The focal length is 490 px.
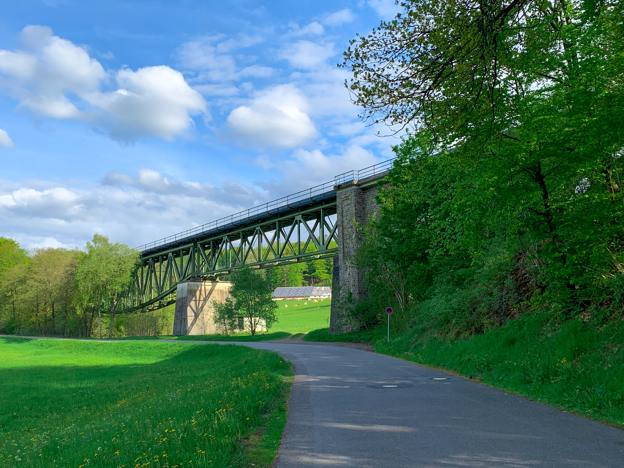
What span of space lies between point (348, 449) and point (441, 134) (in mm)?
6788

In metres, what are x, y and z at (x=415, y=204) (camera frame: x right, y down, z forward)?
(5.32, -1.54, 25.80)

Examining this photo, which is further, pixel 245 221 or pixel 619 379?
pixel 245 221

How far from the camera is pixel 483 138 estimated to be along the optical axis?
35.5ft

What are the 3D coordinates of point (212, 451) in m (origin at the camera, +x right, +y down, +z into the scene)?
(-1.12, 2.46, 5.48)

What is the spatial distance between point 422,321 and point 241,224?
94.1ft

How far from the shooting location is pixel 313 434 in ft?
21.6

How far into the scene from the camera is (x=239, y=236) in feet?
164

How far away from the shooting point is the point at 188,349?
3423 centimetres

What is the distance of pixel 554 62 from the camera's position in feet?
34.0

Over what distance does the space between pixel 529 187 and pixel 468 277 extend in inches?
384

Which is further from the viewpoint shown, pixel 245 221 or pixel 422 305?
pixel 245 221

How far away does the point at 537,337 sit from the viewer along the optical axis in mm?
12181

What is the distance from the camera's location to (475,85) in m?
8.14

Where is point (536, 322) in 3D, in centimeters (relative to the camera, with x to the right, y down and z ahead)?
(574, 226, 1300)

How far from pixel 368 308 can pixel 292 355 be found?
12146 mm

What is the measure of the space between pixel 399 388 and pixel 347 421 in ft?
12.2

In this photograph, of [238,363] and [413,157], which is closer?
[238,363]

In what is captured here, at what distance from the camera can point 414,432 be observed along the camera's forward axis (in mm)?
6576

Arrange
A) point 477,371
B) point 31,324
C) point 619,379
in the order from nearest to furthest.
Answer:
point 619,379 < point 477,371 < point 31,324

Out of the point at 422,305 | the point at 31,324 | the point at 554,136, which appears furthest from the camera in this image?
the point at 31,324

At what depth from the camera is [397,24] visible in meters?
7.56

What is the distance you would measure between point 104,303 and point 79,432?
5836 cm
